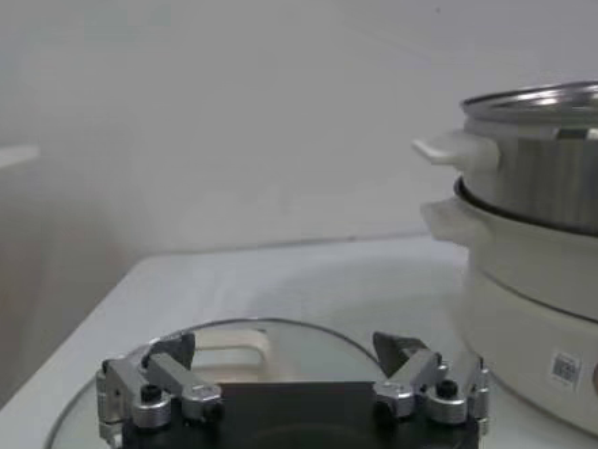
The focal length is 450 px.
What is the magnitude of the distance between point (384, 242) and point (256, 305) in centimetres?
25.8

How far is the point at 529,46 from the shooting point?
640 millimetres

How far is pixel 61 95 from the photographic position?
662mm

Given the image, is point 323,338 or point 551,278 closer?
point 551,278

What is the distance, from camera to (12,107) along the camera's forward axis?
2.191 ft

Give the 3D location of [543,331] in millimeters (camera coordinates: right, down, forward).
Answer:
(160, 70, 303)

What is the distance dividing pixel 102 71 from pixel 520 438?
2.220ft

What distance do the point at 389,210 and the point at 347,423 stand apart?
0.59 m

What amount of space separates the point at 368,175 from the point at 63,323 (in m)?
0.60

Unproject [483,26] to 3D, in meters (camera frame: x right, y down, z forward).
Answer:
(0.249, -0.269, 0.633)

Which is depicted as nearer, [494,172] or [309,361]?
[494,172]

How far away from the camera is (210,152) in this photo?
2.252 feet

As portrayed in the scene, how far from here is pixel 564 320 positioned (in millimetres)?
290

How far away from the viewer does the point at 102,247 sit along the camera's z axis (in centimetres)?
73.4

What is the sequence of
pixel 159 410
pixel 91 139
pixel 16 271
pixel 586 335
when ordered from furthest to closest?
pixel 16 271, pixel 91 139, pixel 586 335, pixel 159 410

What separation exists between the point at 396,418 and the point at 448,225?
22.6cm

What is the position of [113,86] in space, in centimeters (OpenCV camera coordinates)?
(-28.2, -21.0, 65.8)

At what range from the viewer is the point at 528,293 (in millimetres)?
309

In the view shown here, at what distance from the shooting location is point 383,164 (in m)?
0.69

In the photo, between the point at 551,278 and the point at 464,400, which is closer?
the point at 464,400

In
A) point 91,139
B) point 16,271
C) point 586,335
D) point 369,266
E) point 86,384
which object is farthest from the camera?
point 16,271

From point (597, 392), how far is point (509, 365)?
61mm

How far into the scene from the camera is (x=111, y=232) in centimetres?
72.5
